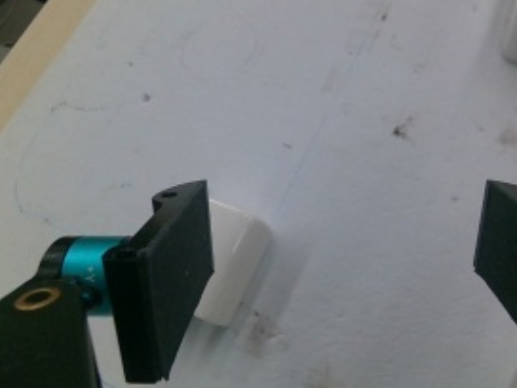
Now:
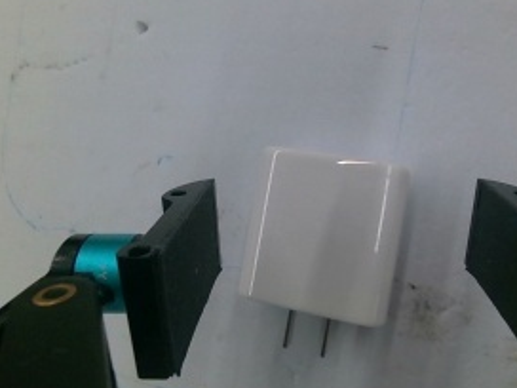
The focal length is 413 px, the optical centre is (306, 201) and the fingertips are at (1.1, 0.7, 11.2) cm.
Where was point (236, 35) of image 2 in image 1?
[202, 116]
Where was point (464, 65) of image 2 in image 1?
[335, 169]
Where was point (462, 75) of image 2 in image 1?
[332, 175]
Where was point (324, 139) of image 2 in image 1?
[232, 196]
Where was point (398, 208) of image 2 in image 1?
[257, 250]
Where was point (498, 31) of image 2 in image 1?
[363, 152]
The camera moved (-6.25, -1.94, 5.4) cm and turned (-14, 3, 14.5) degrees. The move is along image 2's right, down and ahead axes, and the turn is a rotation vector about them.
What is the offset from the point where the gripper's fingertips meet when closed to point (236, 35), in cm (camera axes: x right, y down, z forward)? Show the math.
In image 1: (202, 116)
Lens distortion: small
With the camera's turn undone = (202, 116) rotated by (14, -3, -14.5) degrees = (136, 37)
Shift in x = 136 − 236 = -100 px
Pixels from centre = 136 − 306 = -170 px
Depth = (focal length × move right − pixels from centre × move ahead) ÷ shift = (413 × (-6.25) − (-170) × 5.4) ÷ (-100) = (-2581.25 − (-918)) ÷ (-100) = -1663.25 ÷ (-100) = 16.6 cm
Right of the camera = (x − centre x) × depth ÷ focal length = (236 − 306) × 16.6 ÷ 413 = -2.8 cm
Down from the camera = (y − centre y) × depth ÷ focal length = (35 − 201) × 16.6 ÷ 413 = -6.7 cm
Offset = (right, down, depth) − fingertips = (-2.8, -6.7, 16.6) − (1.1, 0.7, 11.2) = (-3.9, -7.4, 5.4) cm
Between the fingers? no
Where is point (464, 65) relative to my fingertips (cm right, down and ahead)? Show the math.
In image 1: (335, 169)
Lens distortion: small
With the camera's turn undone = (335, 169) rotated by (14, -3, -14.5) degrees = (292, 61)
Shift in x = 292 − 464 = -172 px
Pixels from centre = 292 − 306 = -14 px
Depth = (focal length × move right − pixels from centre × move ahead) ÷ shift = (413 × (-6.25) − (-14) × 5.4) ÷ (-172) = (-2581.25 − (-75.6)) ÷ (-172) = -2505.65 ÷ (-172) = 14.6 cm
Right of the camera = (x − centre x) × depth ÷ focal length = (464 − 306) × 14.6 ÷ 413 = 5.6 cm
Down from the camera = (y − centre y) × depth ÷ focal length = (65 − 201) × 14.6 ÷ 413 = -4.8 cm
Offset = (right, down, depth) − fingertips = (5.6, -4.8, 14.6) − (1.1, 0.7, 11.2) = (4.5, -5.5, 3.4) cm
Between the fingers? no
